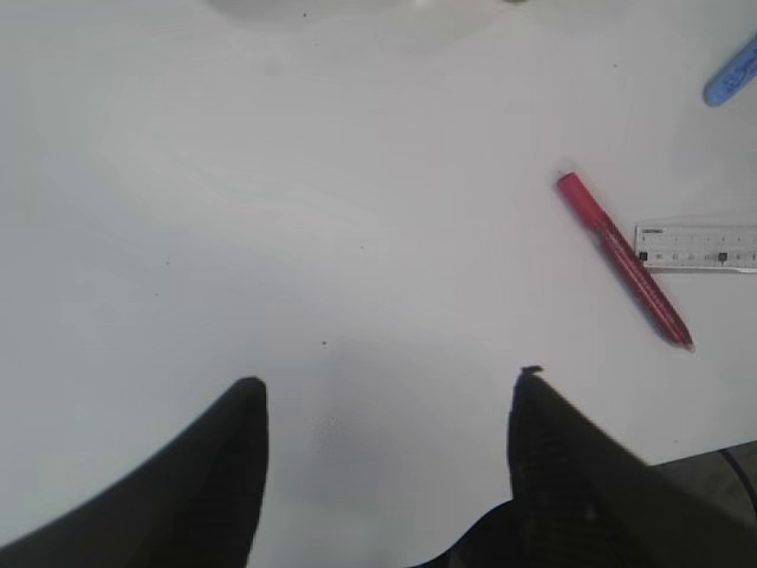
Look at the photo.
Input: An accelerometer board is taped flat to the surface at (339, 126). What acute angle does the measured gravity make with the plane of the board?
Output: 90°
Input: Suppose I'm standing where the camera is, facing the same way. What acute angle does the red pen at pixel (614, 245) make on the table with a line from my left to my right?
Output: 51°
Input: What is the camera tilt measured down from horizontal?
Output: 79°
